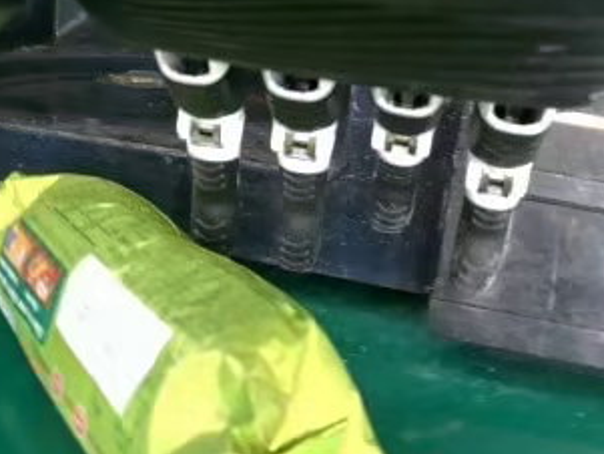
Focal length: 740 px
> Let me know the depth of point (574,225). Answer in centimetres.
Around 19.6 cm.
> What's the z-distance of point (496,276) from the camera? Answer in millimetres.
206 mm from the camera.
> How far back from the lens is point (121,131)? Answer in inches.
Its depth is about 11.4 in.
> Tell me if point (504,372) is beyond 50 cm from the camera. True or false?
False
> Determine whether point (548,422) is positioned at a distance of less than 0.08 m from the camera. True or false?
False
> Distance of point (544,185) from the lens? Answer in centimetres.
About 19.6 cm from the camera.
